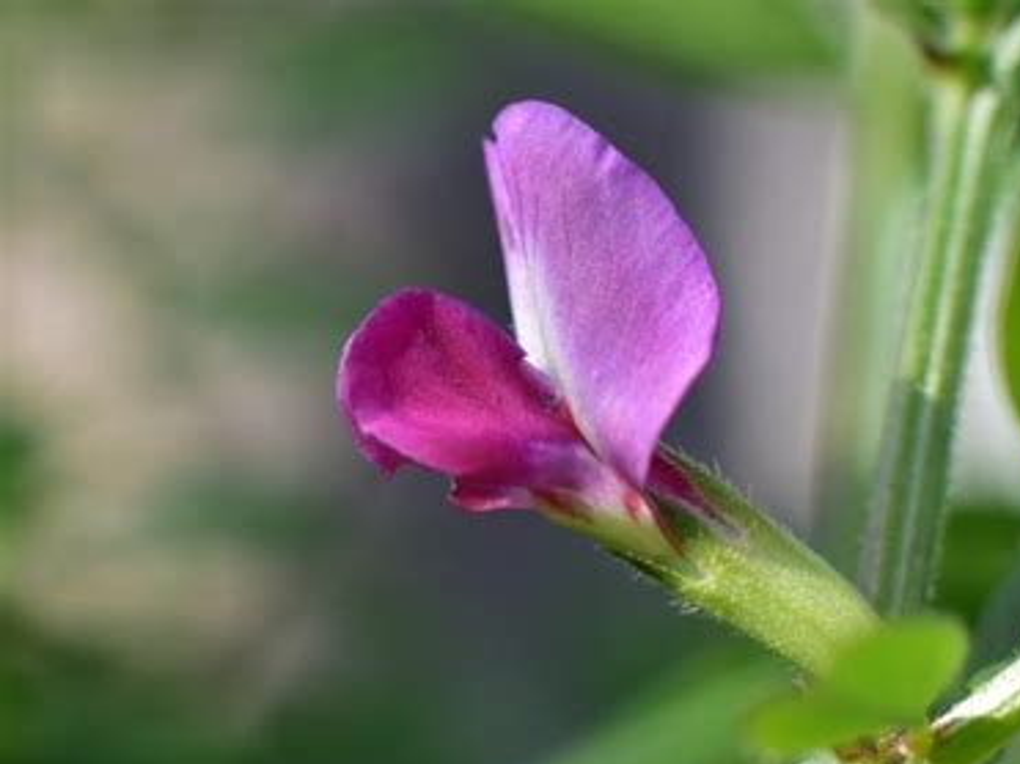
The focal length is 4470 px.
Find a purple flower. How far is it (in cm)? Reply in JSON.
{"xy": [567, 350], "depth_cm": 16.1}
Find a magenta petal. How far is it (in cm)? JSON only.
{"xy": [600, 278], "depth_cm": 15.9}
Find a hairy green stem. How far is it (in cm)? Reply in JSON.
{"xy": [941, 320], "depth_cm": 19.0}
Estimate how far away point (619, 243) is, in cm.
15.8
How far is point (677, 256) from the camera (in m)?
0.157
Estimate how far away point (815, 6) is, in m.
0.275
